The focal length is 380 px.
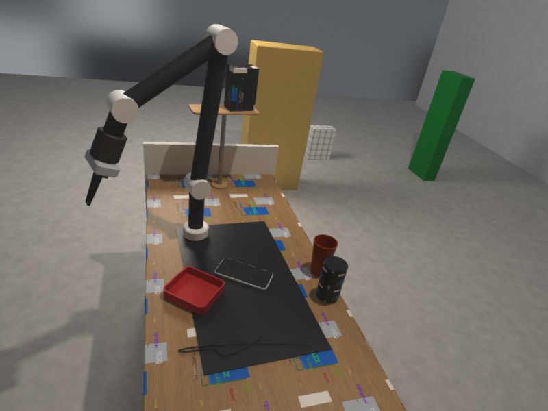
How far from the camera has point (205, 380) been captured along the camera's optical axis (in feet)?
2.642

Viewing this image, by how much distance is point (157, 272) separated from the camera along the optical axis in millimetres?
1066

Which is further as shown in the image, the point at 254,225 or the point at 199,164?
the point at 254,225

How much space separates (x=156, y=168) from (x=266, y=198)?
0.465 meters

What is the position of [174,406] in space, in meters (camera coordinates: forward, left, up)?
(0.749, 0.198, -0.399)

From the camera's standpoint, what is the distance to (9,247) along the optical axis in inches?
77.84

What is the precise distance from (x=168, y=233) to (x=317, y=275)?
0.498 m

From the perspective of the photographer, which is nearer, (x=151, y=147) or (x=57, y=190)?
(x=151, y=147)

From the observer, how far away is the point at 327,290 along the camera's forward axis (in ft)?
3.367

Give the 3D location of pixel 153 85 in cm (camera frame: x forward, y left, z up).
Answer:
(90.9, 29.1, 28.8)

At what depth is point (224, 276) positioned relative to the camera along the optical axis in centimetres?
107.7

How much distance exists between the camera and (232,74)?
130.5 cm

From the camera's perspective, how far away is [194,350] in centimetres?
85.9

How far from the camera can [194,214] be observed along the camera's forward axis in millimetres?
1171

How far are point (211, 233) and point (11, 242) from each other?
4.639 feet

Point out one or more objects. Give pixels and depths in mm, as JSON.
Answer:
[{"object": "can", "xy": [331, 279], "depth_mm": 1004}, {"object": "phone", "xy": [244, 273], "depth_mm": 1094}, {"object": "cup", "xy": [322, 252], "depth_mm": 1090}, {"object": "box", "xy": [240, 87], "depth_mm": 1338}]

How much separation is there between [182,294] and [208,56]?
614mm

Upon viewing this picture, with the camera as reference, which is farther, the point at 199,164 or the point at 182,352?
the point at 199,164
